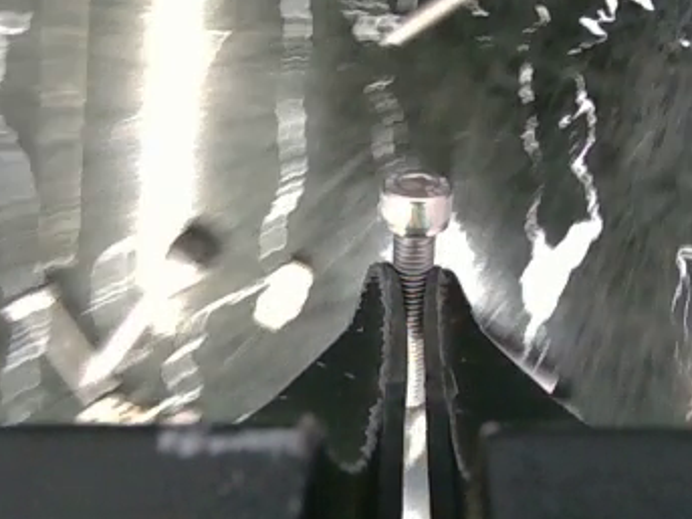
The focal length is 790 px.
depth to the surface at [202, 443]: 3.6 centimetres
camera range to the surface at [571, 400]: 20.8 centimetres
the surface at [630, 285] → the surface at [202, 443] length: 17.3 centimetres
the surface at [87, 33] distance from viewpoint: 18.7 centimetres
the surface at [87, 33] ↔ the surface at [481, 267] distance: 10.9 centimetres
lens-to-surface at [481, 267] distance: 19.6 centimetres
